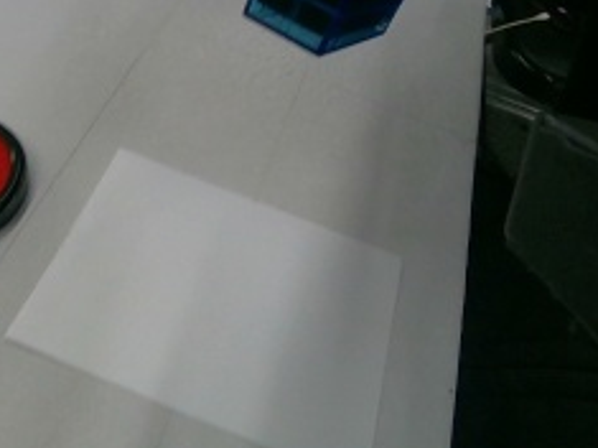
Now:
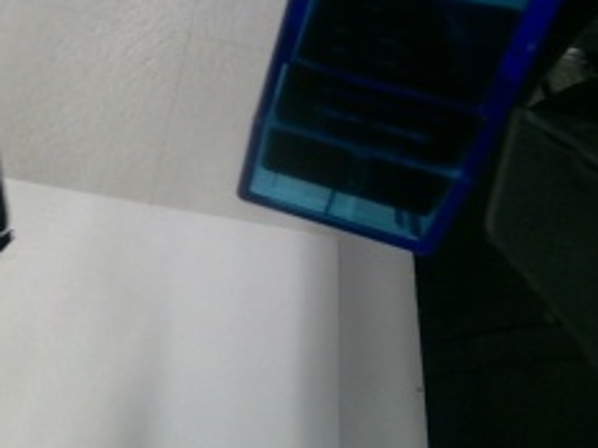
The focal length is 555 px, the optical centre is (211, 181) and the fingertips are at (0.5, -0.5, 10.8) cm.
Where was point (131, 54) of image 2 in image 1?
[255, 82]
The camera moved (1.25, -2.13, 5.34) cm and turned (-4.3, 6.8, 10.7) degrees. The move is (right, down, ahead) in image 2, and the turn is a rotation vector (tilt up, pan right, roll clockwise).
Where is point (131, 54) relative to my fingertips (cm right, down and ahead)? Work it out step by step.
Same point in image 1: (255, 82)
Lens distortion: small
Without the rotation = (255, 82) rotated by (4.3, -6.8, -10.7) degrees = (166, 38)
Disparity in x = 166 − 131 = 35 px
Pixels from centre = 166 − 211 = -45 px
Depth = (focal length × move right − pixels from centre × move ahead) ÷ disparity = (555 × 1.25 − (-45) × 5.34) ÷ 35 = (693.75 − (-240.3)) ÷ 35 = 934.05 ÷ 35 = 26.7 cm
Right of the camera = (x − centre x) × depth ÷ focal length = (131 − 211) × 26.7 ÷ 555 = -3.8 cm
Down from the camera = (y − centre y) × depth ÷ focal length = (54 − 181) × 26.7 ÷ 555 = -6.1 cm
From the fingertips = (right, down, depth) − fingertips = (-3.8, -6.1, 26.7) − (0.5, -0.5, 10.8) = (-4.3, -5.6, 15.9) cm
Between the fingers? no
